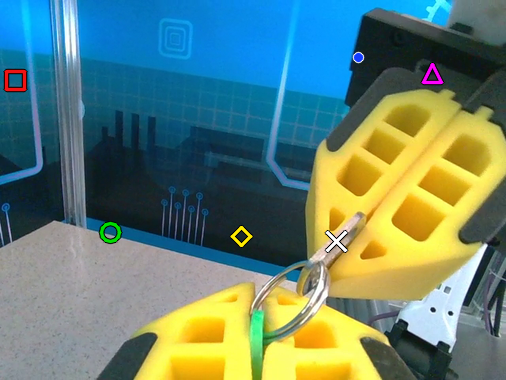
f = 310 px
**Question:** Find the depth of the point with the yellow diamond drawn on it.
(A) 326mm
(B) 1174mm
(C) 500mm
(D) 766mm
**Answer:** (D) 766mm

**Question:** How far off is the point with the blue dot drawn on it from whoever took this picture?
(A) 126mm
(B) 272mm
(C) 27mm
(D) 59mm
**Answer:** (A) 126mm

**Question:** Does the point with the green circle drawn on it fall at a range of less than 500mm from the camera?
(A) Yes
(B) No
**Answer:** (B) No

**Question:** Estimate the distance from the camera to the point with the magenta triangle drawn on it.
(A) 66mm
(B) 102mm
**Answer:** (B) 102mm

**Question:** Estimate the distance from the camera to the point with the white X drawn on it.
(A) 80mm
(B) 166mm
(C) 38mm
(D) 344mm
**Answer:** (A) 80mm

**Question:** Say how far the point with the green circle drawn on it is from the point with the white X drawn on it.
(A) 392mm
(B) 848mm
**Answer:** (B) 848mm

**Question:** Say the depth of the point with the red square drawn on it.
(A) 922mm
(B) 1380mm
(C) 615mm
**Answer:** (C) 615mm

